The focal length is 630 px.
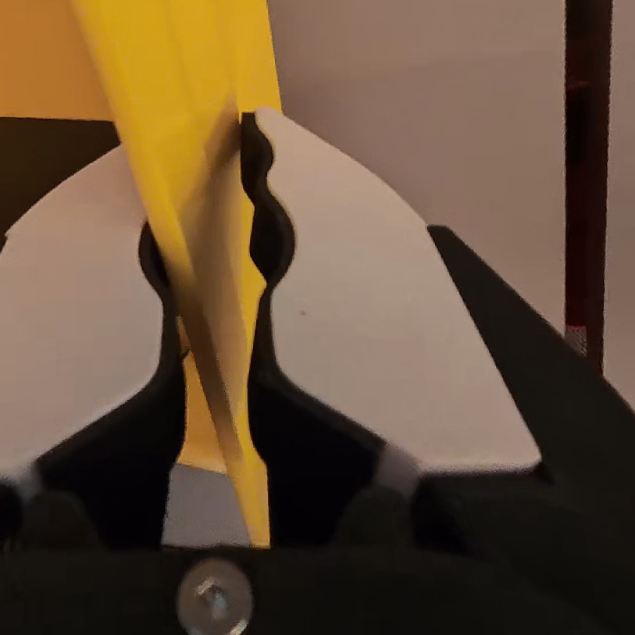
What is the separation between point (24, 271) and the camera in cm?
8.5

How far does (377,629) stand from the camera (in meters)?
0.057

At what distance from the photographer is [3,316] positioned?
0.079 metres

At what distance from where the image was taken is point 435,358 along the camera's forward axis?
0.269 ft

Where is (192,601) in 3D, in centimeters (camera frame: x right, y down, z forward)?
(-1.1, 2.2, 5.8)

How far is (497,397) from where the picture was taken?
0.079 metres

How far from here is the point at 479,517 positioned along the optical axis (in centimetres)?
6.9

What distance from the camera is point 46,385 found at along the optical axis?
0.238ft

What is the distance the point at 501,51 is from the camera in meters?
0.216

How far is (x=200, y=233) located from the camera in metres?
0.111
